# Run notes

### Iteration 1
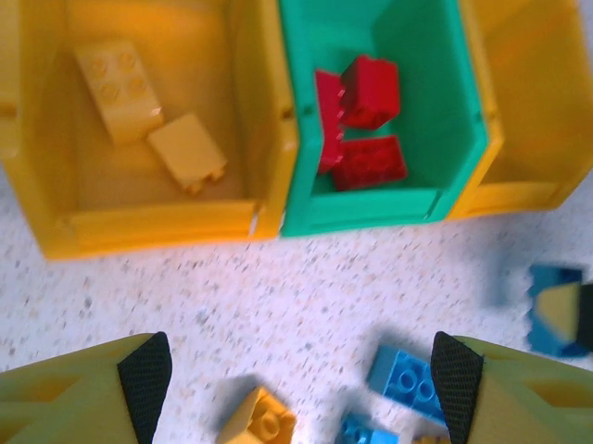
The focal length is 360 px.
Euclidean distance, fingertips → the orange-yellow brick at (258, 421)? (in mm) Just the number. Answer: 138
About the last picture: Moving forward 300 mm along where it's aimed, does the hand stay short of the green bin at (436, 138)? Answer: nope

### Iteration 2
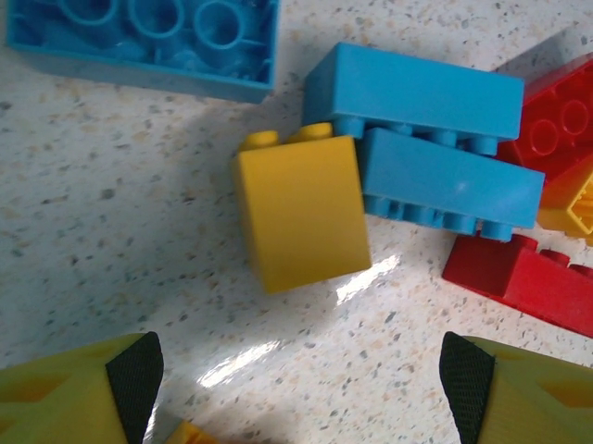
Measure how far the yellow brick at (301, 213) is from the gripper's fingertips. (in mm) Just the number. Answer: 37

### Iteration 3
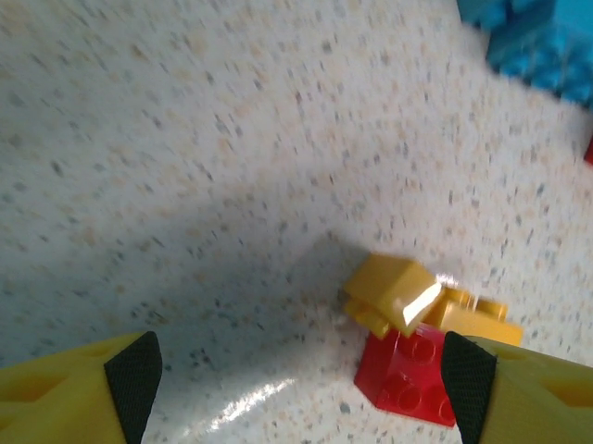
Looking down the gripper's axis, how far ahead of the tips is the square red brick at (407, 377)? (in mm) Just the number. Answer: 17
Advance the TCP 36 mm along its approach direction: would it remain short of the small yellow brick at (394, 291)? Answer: nope

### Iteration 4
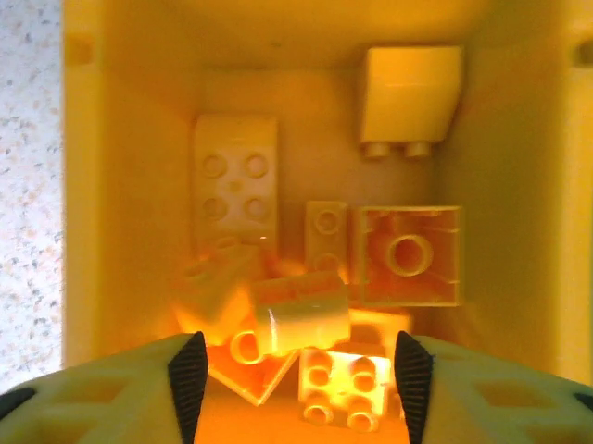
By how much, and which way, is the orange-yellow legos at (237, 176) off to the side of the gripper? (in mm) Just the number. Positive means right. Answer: -24
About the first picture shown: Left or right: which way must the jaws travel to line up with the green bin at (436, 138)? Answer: right
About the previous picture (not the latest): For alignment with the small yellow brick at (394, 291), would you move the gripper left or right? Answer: right
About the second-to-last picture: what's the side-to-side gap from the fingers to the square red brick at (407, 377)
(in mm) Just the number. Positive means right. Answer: +36
